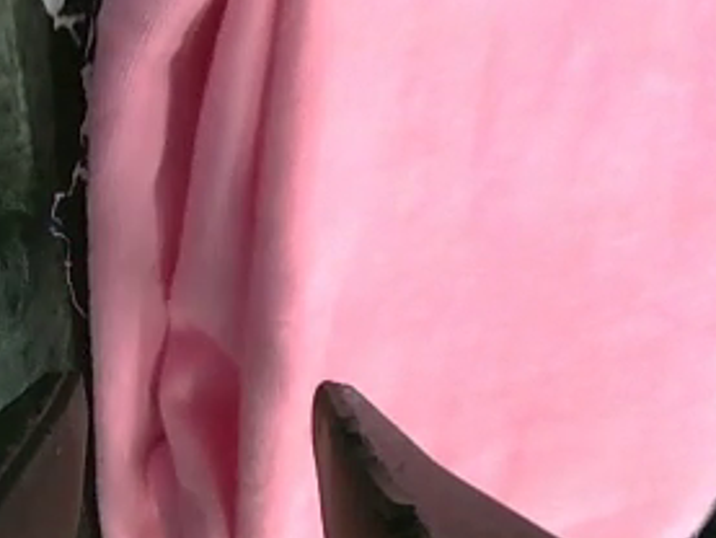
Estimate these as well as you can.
**Question:** I'm wondering how far pixel (580, 128) is from pixel (257, 29).
(A) 0.9 inches
(B) 3.5 inches
(C) 1.8 inches
**Answer:** (B) 3.5 inches

**Question:** How far away from the viewer does pixel (709, 40) sit?
(A) 17.3 inches
(B) 9.1 inches
**Answer:** (B) 9.1 inches

**Question:** nearer the camera? pixel (257, 29) or pixel (660, 280)
(A) pixel (257, 29)
(B) pixel (660, 280)
**Answer:** (A) pixel (257, 29)

